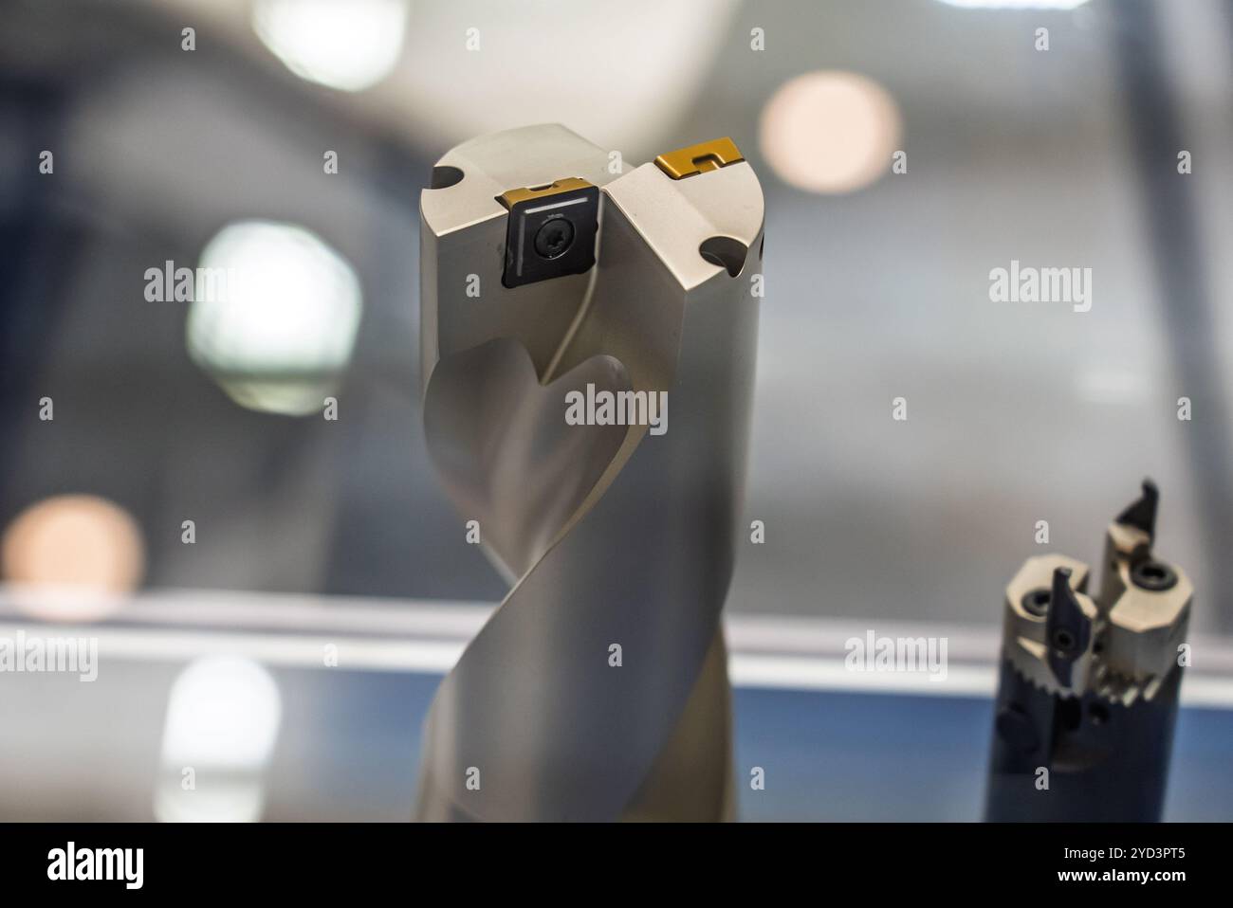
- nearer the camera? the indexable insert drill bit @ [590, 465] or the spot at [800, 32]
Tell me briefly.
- It looks like the indexable insert drill bit @ [590, 465] is nearer.
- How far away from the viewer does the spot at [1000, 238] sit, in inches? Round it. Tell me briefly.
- Depth: 19 inches.
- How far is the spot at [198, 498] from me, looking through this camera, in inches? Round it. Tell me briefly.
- 18 inches.
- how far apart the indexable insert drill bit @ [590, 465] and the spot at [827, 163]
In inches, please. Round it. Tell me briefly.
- The distance is about 6 inches.
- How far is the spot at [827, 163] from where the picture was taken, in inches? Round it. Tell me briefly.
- Estimated at 19 inches.
